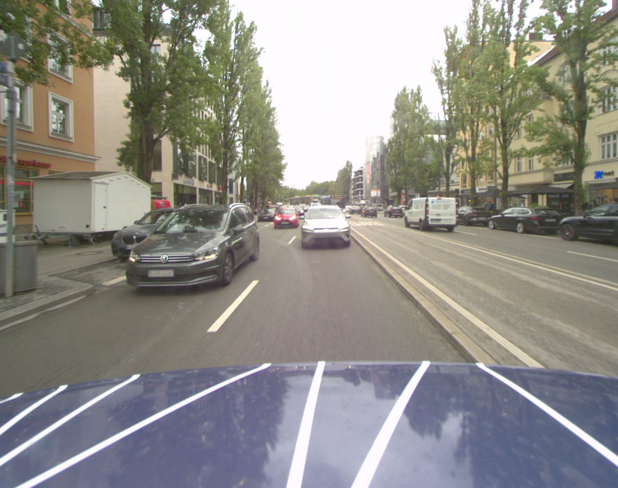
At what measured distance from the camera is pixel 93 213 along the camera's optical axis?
12.4 metres

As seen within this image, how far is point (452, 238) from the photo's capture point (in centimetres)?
1443

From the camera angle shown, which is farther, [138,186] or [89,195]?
[138,186]

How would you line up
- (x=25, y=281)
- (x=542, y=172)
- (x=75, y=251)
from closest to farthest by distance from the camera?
1. (x=25, y=281)
2. (x=75, y=251)
3. (x=542, y=172)

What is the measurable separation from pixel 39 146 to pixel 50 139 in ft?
3.67

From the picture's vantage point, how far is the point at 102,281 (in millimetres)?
7698

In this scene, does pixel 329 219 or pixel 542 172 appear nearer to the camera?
pixel 329 219

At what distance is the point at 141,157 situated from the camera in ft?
54.4

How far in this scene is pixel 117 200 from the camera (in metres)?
13.8

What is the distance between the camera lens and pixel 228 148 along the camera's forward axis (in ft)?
101

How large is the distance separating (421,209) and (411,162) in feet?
138

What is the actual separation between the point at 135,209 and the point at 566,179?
112 ft

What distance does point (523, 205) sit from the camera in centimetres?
3315

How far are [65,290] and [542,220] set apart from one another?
19091mm

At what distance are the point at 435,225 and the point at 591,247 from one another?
6.21 meters

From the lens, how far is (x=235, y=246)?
679 cm

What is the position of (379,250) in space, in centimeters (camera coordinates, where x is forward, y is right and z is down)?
(1032, 238, 19)

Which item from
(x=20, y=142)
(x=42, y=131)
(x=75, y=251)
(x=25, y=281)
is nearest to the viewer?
(x=25, y=281)

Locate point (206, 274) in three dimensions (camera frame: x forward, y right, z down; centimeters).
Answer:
(562, -177, 51)

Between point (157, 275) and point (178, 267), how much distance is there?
0.37 metres

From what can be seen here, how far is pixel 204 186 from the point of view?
43746 millimetres

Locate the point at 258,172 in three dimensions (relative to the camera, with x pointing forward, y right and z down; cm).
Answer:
(4643, -751, -1099)
